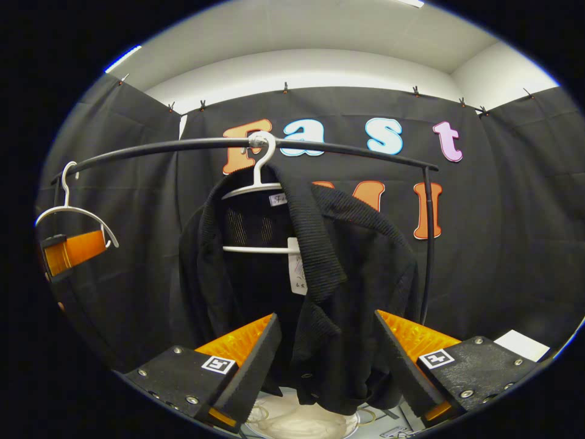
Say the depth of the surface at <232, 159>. 97.9cm
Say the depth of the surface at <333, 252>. 19.9cm
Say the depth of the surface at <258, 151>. 94.9cm
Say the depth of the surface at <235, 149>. 97.8cm
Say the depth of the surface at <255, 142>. 27.4cm
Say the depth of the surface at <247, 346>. 9.4cm
